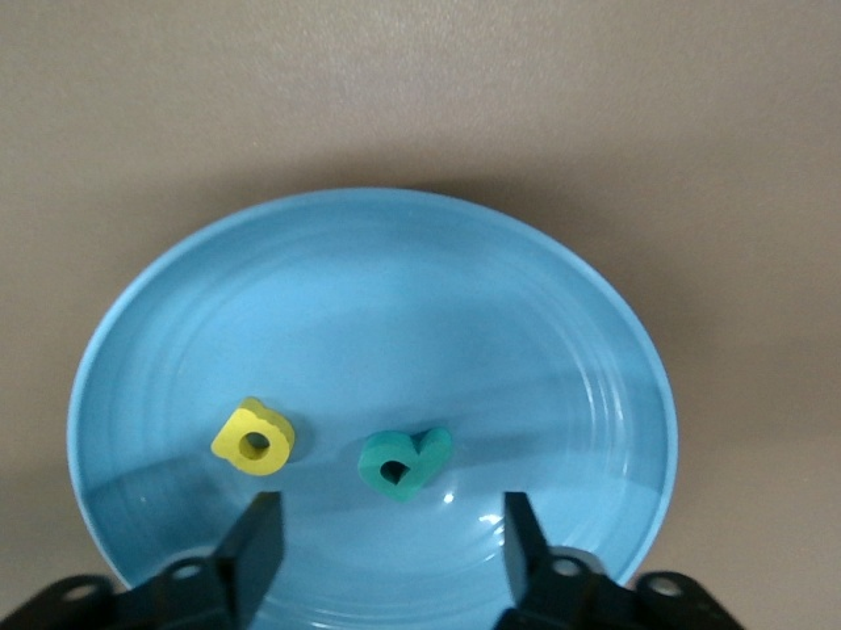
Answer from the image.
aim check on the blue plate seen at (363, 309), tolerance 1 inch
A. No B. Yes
A. No
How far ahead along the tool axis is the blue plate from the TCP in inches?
0.4 inches
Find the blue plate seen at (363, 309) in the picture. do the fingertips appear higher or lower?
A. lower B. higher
A. lower
